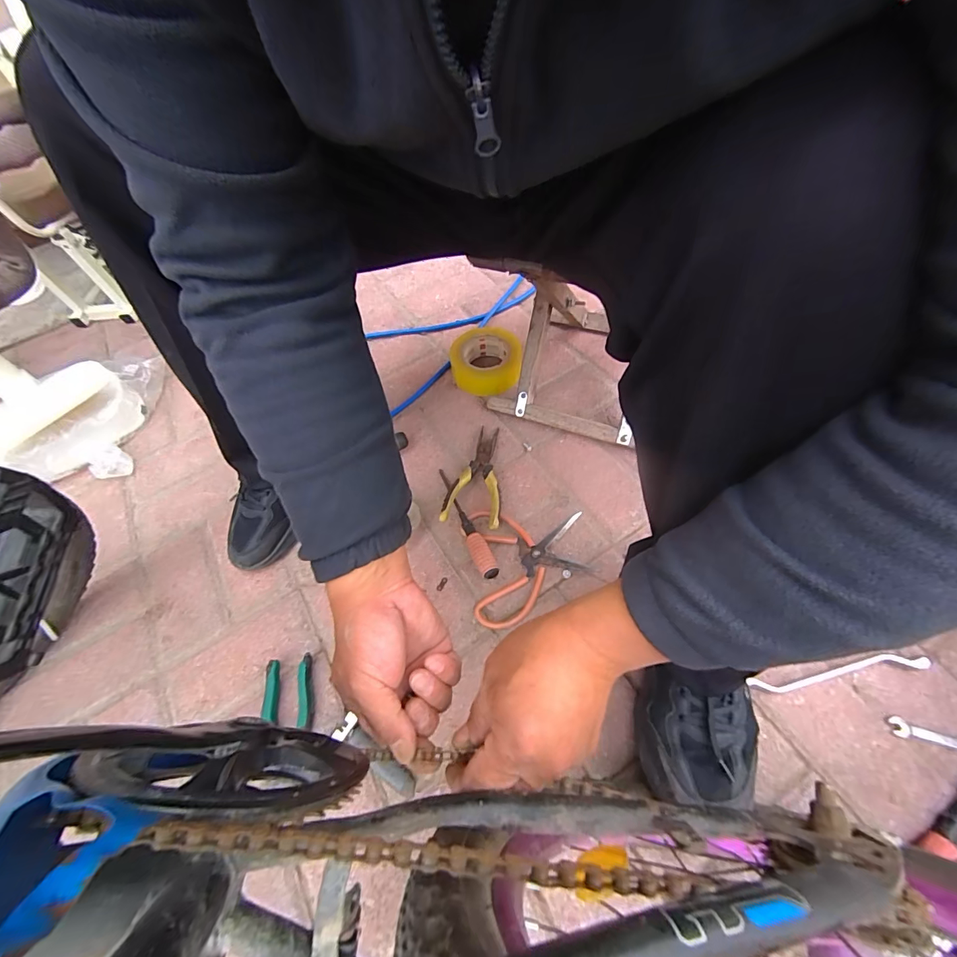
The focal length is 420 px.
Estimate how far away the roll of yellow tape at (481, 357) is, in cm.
77.3
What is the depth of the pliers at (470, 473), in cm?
66.0
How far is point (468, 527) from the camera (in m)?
0.609
